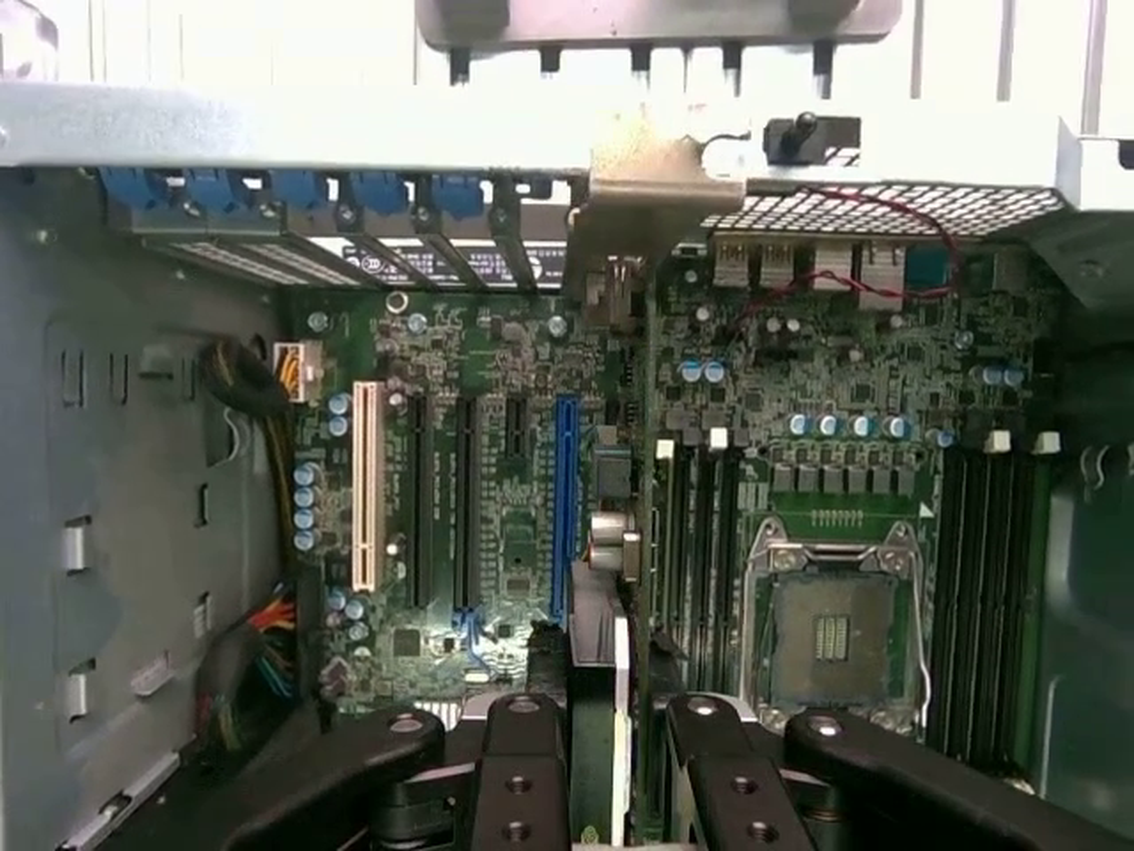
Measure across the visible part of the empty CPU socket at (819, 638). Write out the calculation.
Real size ≈ 5.0 cm
Opposite edges: (777, 637), (892, 640)
Size in pixels = √((892 - 777)² + (640 - 637)²) = 115 px
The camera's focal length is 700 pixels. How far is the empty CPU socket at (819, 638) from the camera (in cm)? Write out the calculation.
Distance from the camera = focal length × real size / size in pixels = 700 × 5.0 / 115 = 30.4 cm
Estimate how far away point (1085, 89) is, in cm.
30.2
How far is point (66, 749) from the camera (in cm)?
17.4
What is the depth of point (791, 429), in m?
0.29
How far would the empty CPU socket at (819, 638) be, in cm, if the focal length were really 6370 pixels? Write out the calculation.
Distance from the camera = focal length × real size / size in pixels = 6370 × 5.0 / 115 = 277.0 cm
